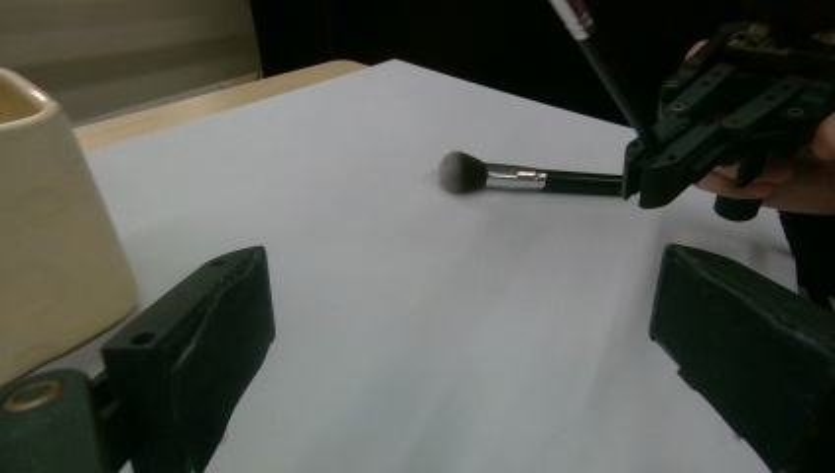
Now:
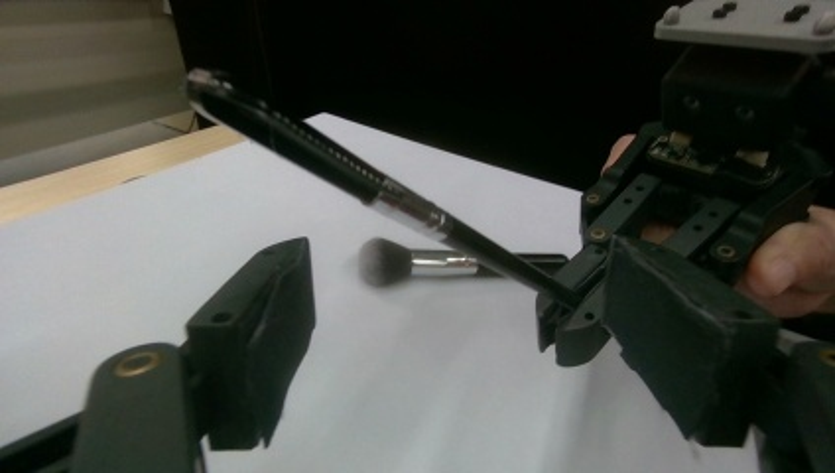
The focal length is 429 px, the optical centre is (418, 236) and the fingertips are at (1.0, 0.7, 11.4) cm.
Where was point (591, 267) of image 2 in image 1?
[674, 126]
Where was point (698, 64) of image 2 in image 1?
out of view
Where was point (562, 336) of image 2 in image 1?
[648, 175]
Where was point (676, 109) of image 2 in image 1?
[759, 2]
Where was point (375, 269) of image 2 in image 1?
[455, 176]
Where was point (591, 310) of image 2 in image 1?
[673, 153]
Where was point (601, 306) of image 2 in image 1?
[683, 152]
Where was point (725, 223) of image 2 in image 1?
[797, 92]
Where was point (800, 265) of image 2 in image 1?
out of view
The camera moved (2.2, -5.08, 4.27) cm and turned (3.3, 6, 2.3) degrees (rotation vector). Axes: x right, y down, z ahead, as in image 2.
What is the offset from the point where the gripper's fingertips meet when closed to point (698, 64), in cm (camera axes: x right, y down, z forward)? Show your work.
Match in image 1: out of view, so can't triangulate
Depth by eye ≈ 16.5 cm
Right of the camera ≈ 10.9 cm
Down from the camera ≈ -6.7 cm
From the fingertips = (right, down, depth) − fingertips = (10.9, -6.7, 16.5) − (1.0, 0.7, 11.4) = (9.9, -7.4, 5.1) cm
Between the fingers? no
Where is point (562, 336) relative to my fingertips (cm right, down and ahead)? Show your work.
Match in image 1: (648, 175)
Lens distortion: small
With the camera's turn undone = (648, 175) rotated by (-3.3, -6, -2.3) degrees = (590, 195)
Parallax in y = 195 − 336 = -141 px
Pixels from centre = 195 − 236 = -41 px
Depth = (focal length × move down − pixels from centre × move ahead) ÷ parallax = (429 × (-5.08) − (-41) × 4.27) ÷ (-141) = (-2179.32 − (-175.07)) ÷ (-141) = -2004.25 ÷ (-141) = 14.2 cm
Right of the camera = (x − centre x) × depth ÷ focal length = (562 − 418) × 14.2 ÷ 429 = 4.8 cm
Down from the camera = (y − centre y) × depth ÷ focal length = (336 − 236) × 14.2 ÷ 429 = 3.3 cm
From the fingertips = (right, down, depth) − fingertips = (4.8, 3.3, 14.2) − (1.0, 0.7, 11.4) = (3.8, 2.6, 2.8) cm
Between the fingers? no
